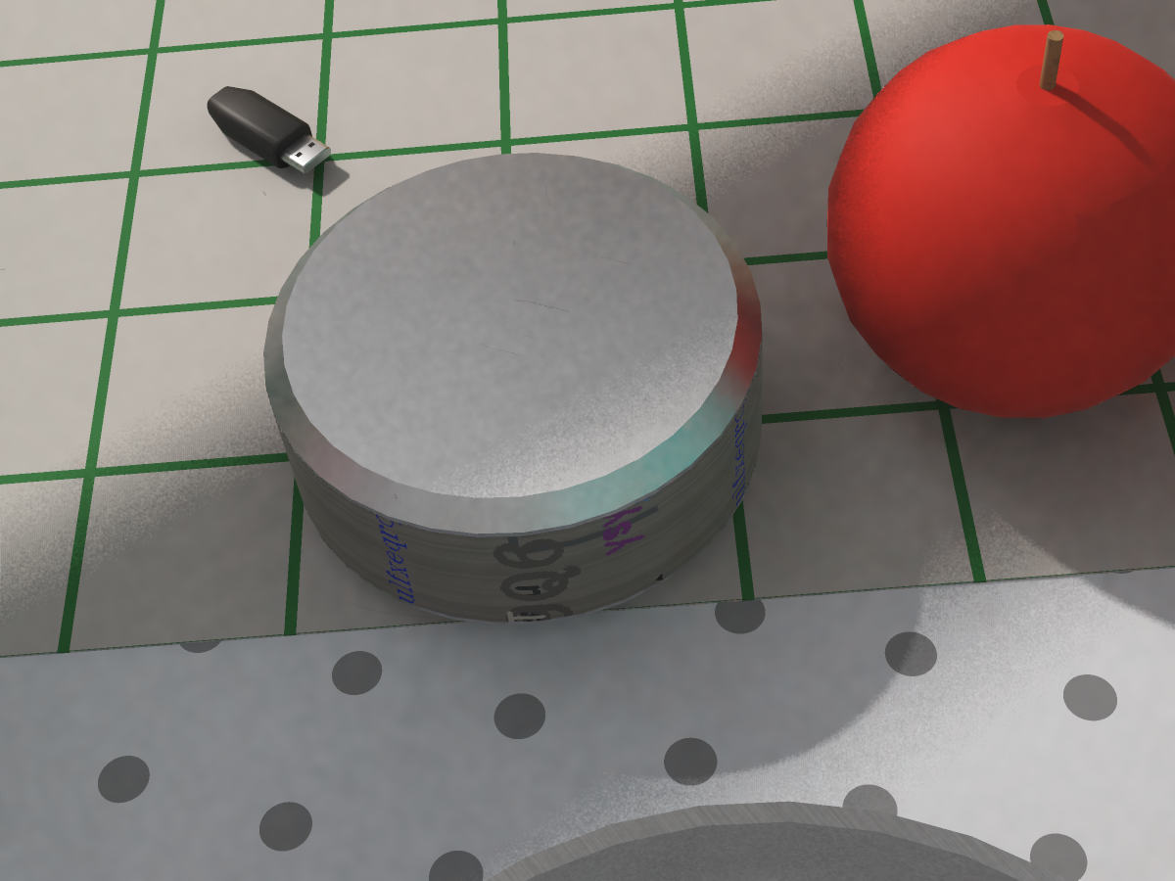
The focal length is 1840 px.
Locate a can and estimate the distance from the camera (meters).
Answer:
(519, 386), 0.299 meters

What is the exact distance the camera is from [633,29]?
404 millimetres

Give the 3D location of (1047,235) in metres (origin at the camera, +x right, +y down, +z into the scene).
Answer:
(0.072, -0.032, 0.286)

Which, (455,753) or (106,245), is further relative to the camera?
(106,245)

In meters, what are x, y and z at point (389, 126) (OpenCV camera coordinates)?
(-0.042, -0.067, 0.391)

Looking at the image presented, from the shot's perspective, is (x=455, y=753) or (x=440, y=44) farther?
(x=440, y=44)

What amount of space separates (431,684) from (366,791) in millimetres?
22

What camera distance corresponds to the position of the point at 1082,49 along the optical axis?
0.300m

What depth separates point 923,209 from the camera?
29.3 cm

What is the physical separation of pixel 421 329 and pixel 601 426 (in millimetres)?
38

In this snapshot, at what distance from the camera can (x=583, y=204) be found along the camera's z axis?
12.74 inches

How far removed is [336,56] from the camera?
406 mm

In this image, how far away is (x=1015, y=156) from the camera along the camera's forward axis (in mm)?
288

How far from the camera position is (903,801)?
0.947 ft

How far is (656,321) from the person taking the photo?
0.306 metres

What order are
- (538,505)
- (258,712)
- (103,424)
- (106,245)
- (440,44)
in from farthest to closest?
(440,44)
(106,245)
(103,424)
(258,712)
(538,505)

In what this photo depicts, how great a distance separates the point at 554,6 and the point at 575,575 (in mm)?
164

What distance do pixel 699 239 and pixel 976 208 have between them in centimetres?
5.0
